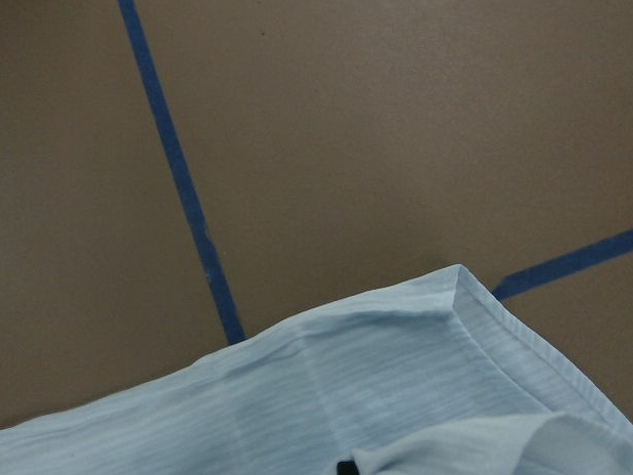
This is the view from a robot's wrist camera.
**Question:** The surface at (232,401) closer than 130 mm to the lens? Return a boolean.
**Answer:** false

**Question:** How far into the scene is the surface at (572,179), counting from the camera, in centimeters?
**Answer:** Looks like 23.2 cm.

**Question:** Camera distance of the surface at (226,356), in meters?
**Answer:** Depth: 0.245 m.

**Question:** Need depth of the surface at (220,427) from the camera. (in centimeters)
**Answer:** Estimated at 23.8 cm.

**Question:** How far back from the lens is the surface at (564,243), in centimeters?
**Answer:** Looks like 22.7 cm.

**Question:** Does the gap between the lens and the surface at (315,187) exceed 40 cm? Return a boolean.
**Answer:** false

